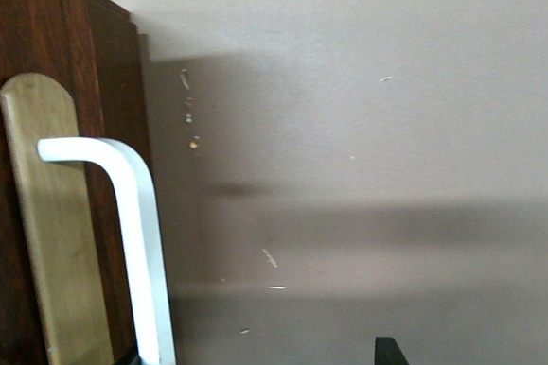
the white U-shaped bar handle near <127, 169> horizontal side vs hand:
Left.
